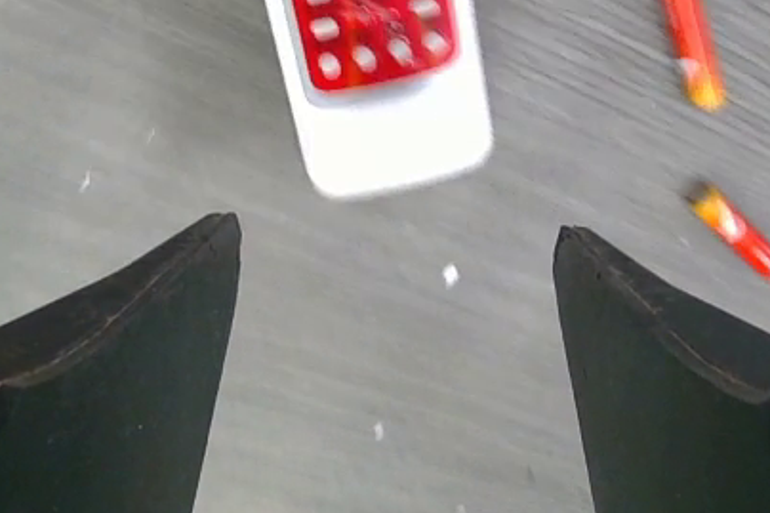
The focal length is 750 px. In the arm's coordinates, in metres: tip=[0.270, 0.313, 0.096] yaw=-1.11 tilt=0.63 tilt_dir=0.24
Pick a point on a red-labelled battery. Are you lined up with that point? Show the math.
Red-labelled battery: pixel (717, 212)
Spot straight below the gripper: (365, 161)
Gap right in the image ≈ 0.113 m
Gap up in the image ≈ -0.024 m
Image right, in the arm's axes = (cos(yaw), sin(yaw)) = (cos(-1.11), sin(-1.11)) = (0.445, -0.896)
Image up, in the arm's axes = (-sin(yaw), cos(yaw)) = (0.896, 0.445)
Move = gap right × image right + gap up × image up = 0.113 × (0.445, -0.896) + (-0.024) × (0.896, 0.445) = (0.029, -0.112) m
New position = tip + move = (0.270, 0.313) + (0.029, -0.112) = (0.299, 0.201) m
Length of the move = √(0.029² + (-0.112)²) = 0.116 m
Lined up (within 0.02 m)? 0.116 ≥ 0.02, so no
